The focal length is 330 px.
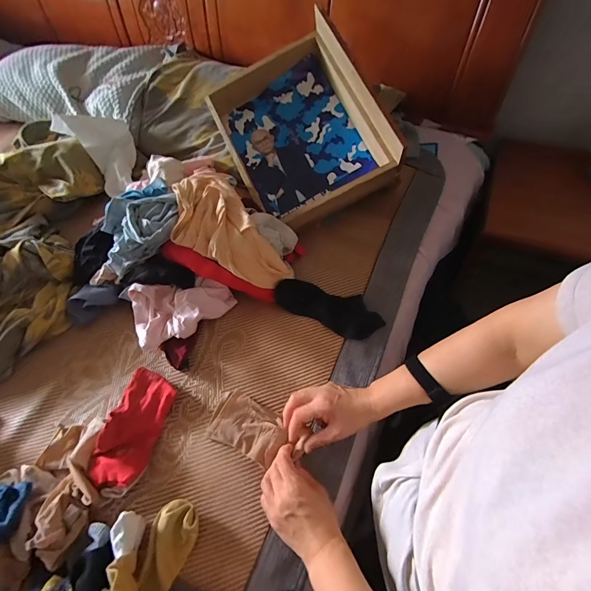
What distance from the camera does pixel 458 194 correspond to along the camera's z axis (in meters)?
0.777

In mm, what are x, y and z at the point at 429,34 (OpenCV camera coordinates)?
(321, -623, 795)

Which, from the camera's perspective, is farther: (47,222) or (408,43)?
(408,43)

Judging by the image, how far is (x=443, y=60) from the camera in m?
0.853

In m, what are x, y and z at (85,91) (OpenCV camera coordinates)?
(-0.594, -0.577, 0.944)

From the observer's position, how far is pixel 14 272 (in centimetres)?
61.3

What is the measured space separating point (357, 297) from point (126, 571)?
20.01 inches

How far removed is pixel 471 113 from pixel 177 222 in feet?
3.067

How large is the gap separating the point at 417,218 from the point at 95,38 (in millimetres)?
1267

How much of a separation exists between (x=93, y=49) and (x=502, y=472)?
135.0 cm

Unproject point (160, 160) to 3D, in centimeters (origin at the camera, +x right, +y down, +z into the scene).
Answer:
(-27.9, -27.9, 68.7)

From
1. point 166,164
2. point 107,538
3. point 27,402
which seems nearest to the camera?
point 107,538

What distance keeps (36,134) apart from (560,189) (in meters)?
1.303

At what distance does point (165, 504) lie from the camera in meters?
0.471

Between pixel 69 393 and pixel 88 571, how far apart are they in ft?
0.914

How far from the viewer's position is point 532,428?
0.795ft

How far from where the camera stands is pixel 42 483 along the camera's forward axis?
1.592ft

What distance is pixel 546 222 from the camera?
2.363 ft

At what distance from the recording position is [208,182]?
0.636 m

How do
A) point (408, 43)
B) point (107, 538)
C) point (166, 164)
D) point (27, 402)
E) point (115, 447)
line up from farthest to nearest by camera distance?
point (408, 43) → point (166, 164) → point (27, 402) → point (115, 447) → point (107, 538)

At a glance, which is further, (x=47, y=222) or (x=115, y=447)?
(x=47, y=222)

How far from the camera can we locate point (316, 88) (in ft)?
2.555

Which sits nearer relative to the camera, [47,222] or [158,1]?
[47,222]
